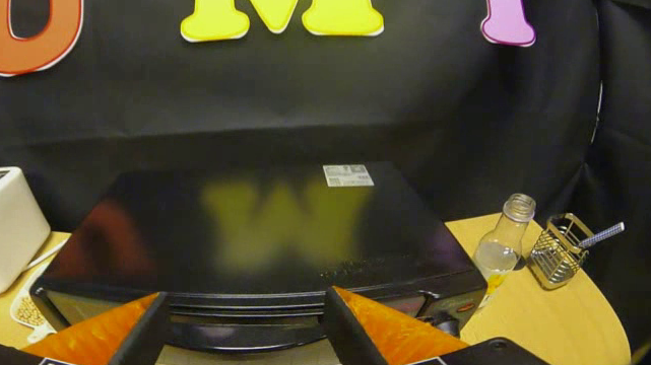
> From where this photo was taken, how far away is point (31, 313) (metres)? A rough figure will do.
It's roughly 0.26 metres from the lens.
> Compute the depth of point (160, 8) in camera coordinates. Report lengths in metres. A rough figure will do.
The camera is 0.39 metres from point (160, 8).
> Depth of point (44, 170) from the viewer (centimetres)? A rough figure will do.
Its depth is about 43 centimetres.
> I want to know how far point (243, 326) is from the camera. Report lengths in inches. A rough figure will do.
Depth: 7 inches.
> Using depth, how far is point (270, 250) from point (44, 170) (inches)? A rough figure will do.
Just about 21 inches.
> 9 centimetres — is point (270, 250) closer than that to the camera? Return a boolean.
false
